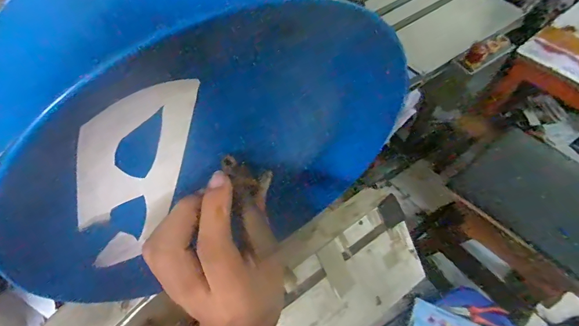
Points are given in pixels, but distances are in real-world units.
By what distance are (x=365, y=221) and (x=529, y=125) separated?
1578mm

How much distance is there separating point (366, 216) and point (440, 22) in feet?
2.92

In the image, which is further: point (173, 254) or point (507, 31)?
point (507, 31)

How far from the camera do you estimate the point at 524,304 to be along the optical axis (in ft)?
3.62

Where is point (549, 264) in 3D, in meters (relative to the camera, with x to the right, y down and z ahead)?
(0.603, 0.239, 0.909)

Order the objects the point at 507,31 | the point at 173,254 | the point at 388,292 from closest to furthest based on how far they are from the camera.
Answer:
the point at 173,254 → the point at 388,292 → the point at 507,31

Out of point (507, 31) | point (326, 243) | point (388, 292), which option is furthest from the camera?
point (507, 31)

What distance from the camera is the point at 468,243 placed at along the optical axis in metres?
1.16

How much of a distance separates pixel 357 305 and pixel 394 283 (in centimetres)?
9.2

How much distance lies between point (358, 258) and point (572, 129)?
1.54 m

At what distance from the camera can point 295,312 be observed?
2.113 feet

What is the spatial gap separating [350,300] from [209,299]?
1.755ft

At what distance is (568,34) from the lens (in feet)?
3.69

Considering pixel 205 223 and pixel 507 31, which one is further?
pixel 507 31

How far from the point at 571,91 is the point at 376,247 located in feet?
2.65

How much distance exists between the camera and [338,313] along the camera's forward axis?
684mm

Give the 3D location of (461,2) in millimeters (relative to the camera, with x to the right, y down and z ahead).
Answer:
(522, -495, 1162)

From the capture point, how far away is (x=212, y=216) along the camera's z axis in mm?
200

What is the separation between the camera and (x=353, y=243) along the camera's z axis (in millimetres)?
672

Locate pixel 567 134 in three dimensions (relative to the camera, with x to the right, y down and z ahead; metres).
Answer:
(1.238, -0.126, 1.744)

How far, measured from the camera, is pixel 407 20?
1359 millimetres

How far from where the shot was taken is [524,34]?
1.08 meters
